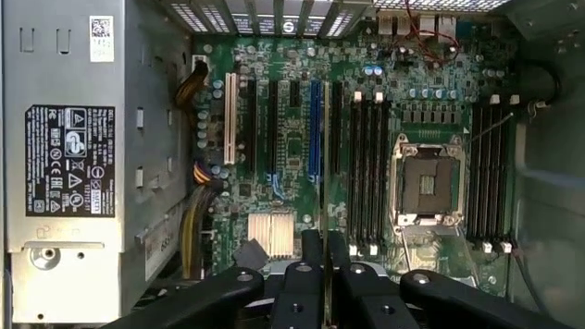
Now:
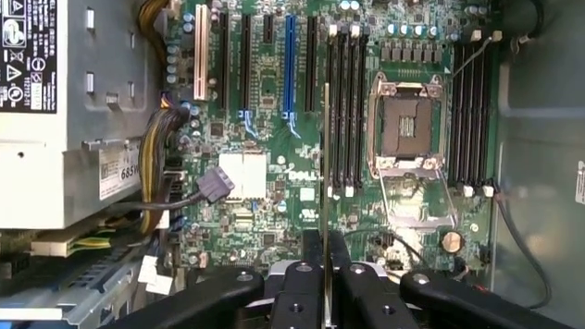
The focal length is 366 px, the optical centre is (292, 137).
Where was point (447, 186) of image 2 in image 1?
[466, 241]
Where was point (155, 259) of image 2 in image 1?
hidden
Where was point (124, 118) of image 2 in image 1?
[164, 195]
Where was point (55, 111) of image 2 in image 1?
[113, 215]
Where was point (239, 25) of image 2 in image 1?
[266, 90]
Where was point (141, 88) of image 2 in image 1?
[175, 158]
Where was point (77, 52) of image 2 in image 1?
[130, 154]
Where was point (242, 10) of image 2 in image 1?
[268, 75]
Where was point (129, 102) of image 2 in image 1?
[166, 176]
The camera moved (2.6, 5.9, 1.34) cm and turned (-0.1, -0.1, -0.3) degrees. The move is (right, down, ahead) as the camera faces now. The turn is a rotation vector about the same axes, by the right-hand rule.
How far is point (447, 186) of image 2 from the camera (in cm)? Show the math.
Same point in image 1: (466, 241)
Lens distortion: small
With the camera's turn undone = (466, 241) rotated by (0.1, 0.1, 0.3) degrees = (466, 241)
Disparity in y = 241 - 186 = 55 px
Pixels from centre = 241 - 137 = 104 px
Depth = (focal length * move down - pixels from centre * move ahead) / disparity = (366 * 5.9 - 104 * 1.34) / 55 = (2159.4 - 139.36) / 55 = 2020.04 / 55 = 36.7 cm
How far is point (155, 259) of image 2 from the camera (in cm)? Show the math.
Same point in image 1: hidden, so can't triangulate
Estimated depth ~ 30.0 cm
